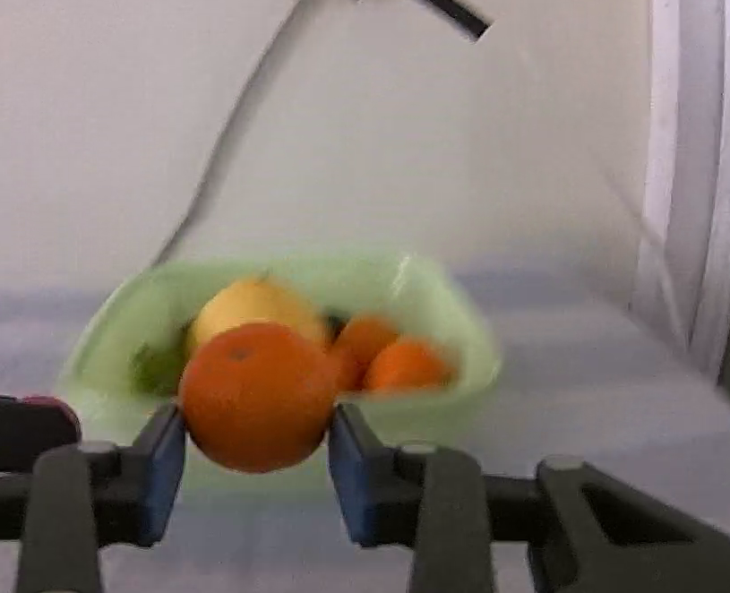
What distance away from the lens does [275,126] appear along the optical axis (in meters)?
0.480

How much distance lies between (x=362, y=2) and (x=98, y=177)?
0.787ft

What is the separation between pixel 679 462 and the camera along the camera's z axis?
269 millimetres

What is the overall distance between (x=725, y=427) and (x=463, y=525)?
0.898ft

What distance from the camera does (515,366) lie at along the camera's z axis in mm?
366

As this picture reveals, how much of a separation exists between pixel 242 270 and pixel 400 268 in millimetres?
89

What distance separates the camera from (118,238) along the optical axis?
0.498 m

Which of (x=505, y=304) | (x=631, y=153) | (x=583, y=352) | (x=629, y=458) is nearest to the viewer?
(x=629, y=458)

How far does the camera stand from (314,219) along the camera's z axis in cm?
51.0

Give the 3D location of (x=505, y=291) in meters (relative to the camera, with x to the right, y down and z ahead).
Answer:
(0.102, -0.003, 0.478)

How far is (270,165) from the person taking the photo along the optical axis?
1.609 feet

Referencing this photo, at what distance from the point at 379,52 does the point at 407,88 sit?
34 millimetres

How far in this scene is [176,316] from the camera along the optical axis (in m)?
0.364

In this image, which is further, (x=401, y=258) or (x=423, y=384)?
(x=401, y=258)

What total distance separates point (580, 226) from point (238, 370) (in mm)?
462

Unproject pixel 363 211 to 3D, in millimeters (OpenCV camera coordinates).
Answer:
(-1, -65, 512)

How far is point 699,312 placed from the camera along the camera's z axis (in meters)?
0.517

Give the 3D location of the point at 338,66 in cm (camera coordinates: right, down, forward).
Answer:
(-1.7, -16.7, 46.9)

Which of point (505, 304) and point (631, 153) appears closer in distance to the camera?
point (505, 304)

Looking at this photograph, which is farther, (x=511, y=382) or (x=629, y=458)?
(x=511, y=382)

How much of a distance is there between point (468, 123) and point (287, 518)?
13.69 inches

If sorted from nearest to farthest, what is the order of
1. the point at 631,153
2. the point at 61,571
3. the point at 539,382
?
the point at 61,571, the point at 539,382, the point at 631,153

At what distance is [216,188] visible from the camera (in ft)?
1.614
